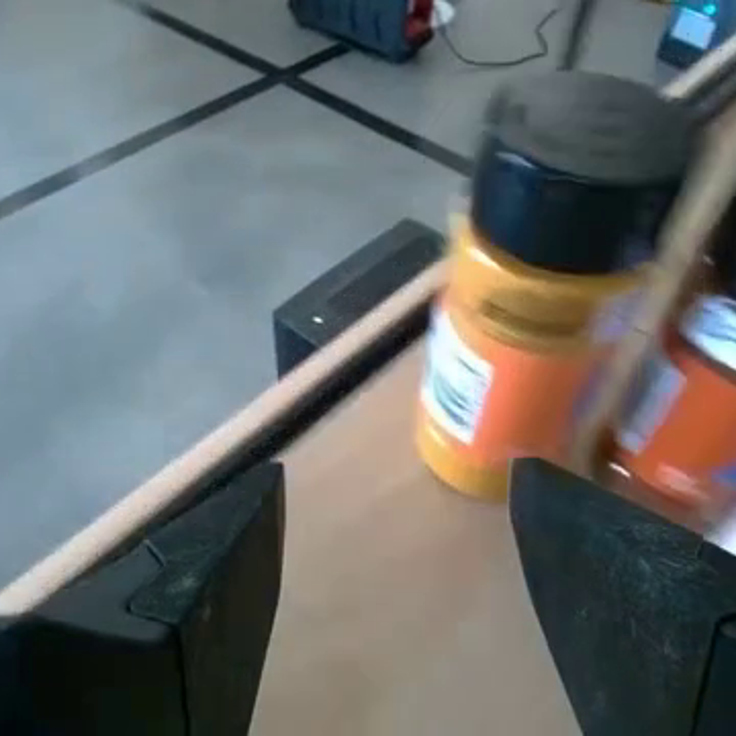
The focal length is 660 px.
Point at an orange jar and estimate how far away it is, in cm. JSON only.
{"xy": [587, 144], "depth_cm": 12.4}
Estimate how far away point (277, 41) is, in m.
2.309
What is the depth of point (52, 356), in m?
1.366
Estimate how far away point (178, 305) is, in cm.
146.4
